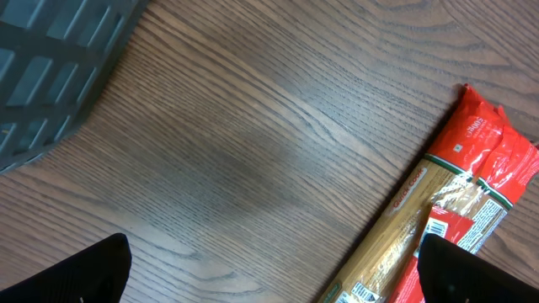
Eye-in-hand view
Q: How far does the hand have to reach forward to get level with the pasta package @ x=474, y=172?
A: 11.1 cm from the fingertips.
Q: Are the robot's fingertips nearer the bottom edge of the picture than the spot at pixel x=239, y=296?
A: No.
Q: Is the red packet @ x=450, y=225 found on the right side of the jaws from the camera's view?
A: yes
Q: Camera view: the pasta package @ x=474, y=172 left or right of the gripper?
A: For the pasta package @ x=474, y=172, it's right.
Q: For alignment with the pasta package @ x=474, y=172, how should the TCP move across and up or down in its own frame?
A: It's 15.8 cm right and 3.4 cm down.
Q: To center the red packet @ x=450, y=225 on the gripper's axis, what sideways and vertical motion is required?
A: You'd move 13.8 cm right and 6.9 cm down.
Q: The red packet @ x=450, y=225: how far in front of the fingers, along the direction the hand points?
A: Around 9.1 cm forward.
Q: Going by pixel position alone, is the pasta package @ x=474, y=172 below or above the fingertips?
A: The pasta package @ x=474, y=172 appears above the fingertips in the photo.
